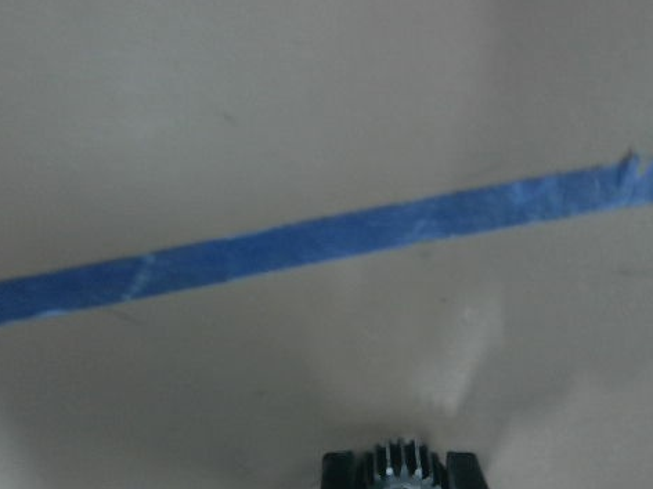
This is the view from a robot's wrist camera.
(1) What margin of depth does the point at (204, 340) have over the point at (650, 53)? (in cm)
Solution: by 2.2 centimeters
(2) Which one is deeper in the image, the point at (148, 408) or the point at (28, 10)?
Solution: The point at (148, 408) sits farther back.
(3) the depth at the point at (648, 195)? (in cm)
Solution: About 14.9 centimeters.
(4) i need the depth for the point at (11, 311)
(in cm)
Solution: The camera is 15.9 centimeters from the point at (11, 311).
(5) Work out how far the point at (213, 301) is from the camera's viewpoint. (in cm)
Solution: Looks like 15.8 centimeters.
